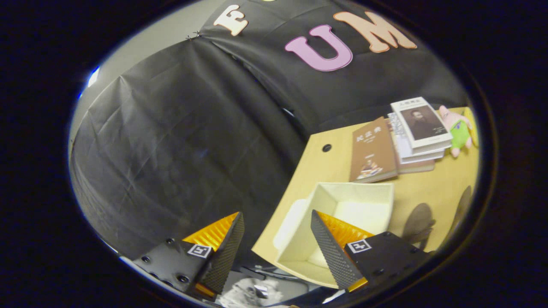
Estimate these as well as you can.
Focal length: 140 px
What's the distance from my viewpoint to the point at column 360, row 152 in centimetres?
45.6

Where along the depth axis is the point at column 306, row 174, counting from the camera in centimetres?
64.5

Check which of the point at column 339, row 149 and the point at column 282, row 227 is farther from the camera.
point at column 339, row 149

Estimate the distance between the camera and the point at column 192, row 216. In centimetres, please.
50.9

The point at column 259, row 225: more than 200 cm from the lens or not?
No

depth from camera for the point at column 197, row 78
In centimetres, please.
56.0

